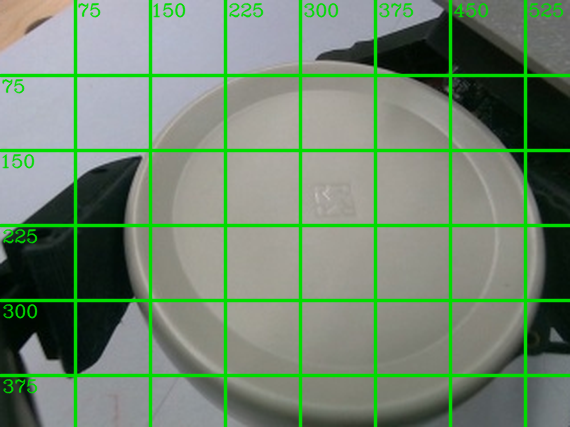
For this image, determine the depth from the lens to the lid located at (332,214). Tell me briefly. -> I'd estimate 8.0 centimeters.
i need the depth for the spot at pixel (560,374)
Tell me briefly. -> It's about 21.6 centimeters away.
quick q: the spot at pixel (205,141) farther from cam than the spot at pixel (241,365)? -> Yes.
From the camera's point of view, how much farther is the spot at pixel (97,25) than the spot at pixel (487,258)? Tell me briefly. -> Something like 31.0 centimeters.
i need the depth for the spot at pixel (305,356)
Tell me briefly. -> The spot at pixel (305,356) sits about 6.6 centimeters away.
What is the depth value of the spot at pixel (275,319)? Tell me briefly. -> It's roughly 7.0 centimeters from the lens.
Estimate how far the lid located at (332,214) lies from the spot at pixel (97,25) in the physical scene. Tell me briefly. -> About 40.7 centimeters.
